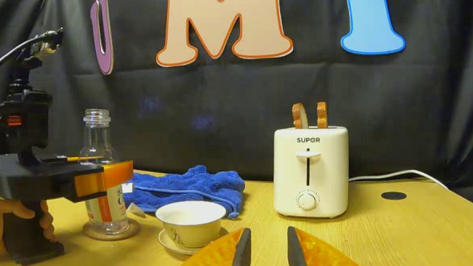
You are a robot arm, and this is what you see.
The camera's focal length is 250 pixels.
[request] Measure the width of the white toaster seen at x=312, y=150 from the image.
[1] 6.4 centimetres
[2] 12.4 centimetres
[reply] [2]
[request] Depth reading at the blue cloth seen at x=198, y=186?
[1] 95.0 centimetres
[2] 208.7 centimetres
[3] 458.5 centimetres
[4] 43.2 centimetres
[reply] [4]
